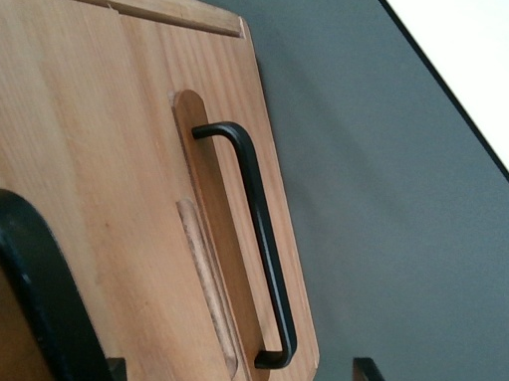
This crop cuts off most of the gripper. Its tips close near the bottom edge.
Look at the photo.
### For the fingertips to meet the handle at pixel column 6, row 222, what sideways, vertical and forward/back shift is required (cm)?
The three-part move needed to put the fingertips on the handle at pixel column 6, row 222 is 4.9 centimetres to the left, 6.4 centimetres up and 5.9 centimetres back.

